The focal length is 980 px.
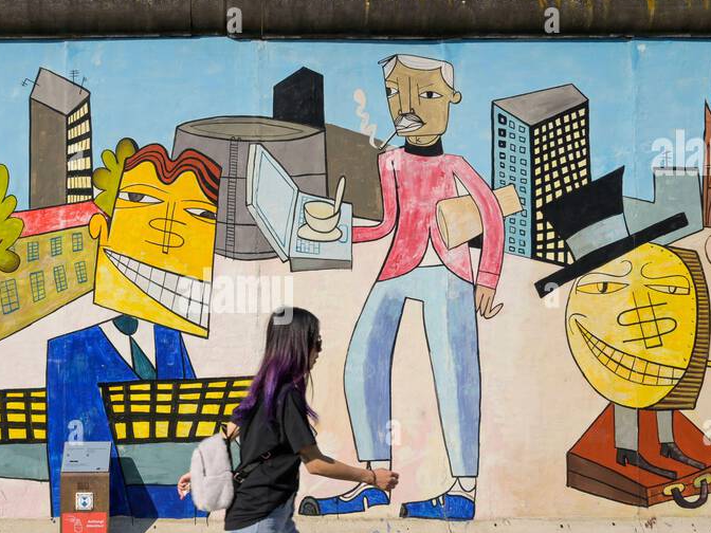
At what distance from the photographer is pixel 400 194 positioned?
789 centimetres

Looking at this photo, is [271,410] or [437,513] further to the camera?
[437,513]

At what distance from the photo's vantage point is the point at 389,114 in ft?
26.1

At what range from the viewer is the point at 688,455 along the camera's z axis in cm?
802

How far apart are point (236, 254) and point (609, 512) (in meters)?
3.56

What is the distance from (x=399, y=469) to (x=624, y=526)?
1.79 m

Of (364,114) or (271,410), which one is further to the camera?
(364,114)

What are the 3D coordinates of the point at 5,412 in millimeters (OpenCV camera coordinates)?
(-2717, 1132, 7333)

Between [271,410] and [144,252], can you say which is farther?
[144,252]

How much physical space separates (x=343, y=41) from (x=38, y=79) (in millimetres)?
2424

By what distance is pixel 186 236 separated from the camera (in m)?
7.63

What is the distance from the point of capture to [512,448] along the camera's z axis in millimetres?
7859

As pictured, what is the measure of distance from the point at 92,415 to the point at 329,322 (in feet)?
6.55

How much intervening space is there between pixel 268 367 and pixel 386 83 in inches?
161

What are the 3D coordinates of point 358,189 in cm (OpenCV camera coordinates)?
(1, -60, 786)

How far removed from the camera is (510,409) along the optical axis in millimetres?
7890

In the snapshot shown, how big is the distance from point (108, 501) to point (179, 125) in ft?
9.75

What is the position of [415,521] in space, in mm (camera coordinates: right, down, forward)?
(465, 1987, 7611)

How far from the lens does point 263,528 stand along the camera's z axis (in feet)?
13.9

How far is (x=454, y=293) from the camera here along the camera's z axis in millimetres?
7886

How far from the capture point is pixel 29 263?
7.43 m
